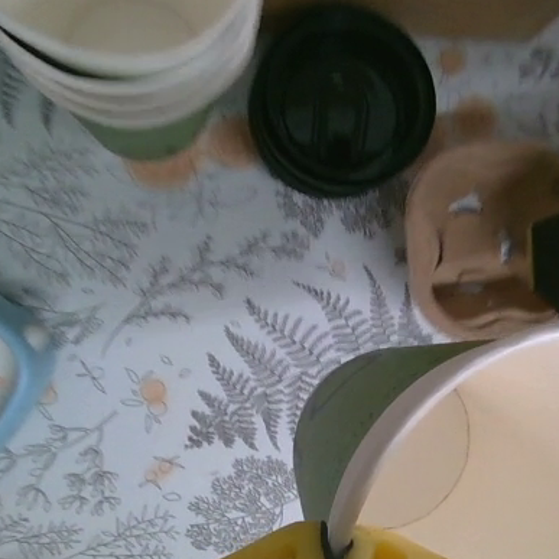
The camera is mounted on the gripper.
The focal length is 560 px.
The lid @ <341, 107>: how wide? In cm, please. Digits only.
10

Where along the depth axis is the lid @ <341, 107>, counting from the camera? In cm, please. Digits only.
31

